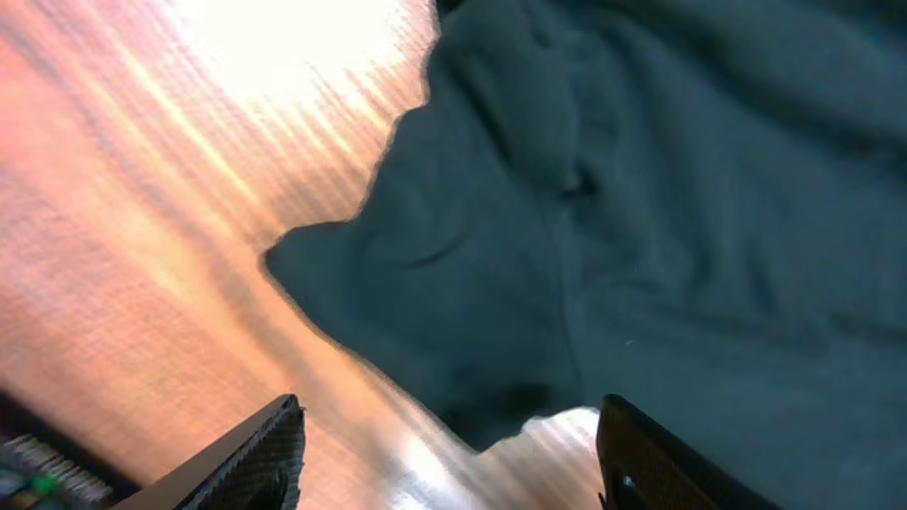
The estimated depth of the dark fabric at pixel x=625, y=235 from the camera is 0.232 m.
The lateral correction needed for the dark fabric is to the right.
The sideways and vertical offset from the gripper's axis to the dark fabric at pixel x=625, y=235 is 0.087 m to the right and 0.021 m down.
